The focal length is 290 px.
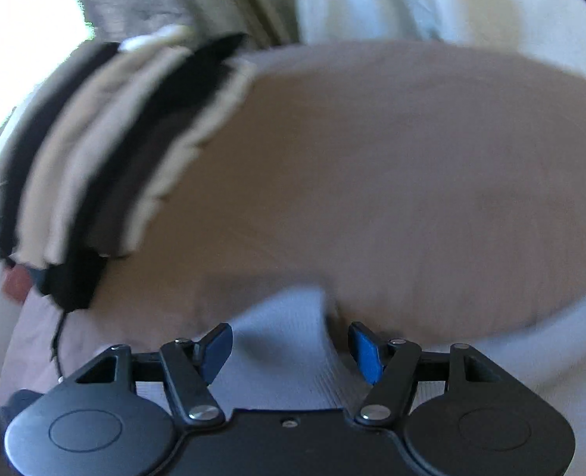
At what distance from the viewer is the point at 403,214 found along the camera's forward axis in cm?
20.1

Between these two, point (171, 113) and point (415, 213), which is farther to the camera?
point (171, 113)

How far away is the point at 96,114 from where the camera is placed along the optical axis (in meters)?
0.254

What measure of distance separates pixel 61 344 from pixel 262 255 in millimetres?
312

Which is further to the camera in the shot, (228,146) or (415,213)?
(228,146)

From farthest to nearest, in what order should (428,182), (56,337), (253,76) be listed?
1. (253,76)
2. (56,337)
3. (428,182)

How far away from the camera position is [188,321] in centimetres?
21.9

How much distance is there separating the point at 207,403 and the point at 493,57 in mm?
464

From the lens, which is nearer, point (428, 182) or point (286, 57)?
point (428, 182)

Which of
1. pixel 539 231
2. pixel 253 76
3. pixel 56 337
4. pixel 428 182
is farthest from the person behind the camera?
pixel 253 76

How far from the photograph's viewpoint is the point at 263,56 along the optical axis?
547 mm

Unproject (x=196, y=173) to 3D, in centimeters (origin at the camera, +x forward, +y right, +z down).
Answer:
(34.6, -11.9, -8.1)

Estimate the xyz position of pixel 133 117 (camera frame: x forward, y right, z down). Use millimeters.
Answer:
(290, -187, -146)

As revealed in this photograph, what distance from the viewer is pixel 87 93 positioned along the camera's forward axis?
9.48 inches

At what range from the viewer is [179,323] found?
222mm

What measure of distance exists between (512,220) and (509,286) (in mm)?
52

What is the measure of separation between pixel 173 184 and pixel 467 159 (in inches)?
13.22

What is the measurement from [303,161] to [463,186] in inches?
5.88

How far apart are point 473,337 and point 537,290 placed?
55 mm

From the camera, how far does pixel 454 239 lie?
0.573 feet

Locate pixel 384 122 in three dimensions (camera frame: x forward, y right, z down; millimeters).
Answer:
(266, 90, -115)

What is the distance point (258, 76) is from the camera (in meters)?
0.471

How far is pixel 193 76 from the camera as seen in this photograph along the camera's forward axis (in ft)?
1.113
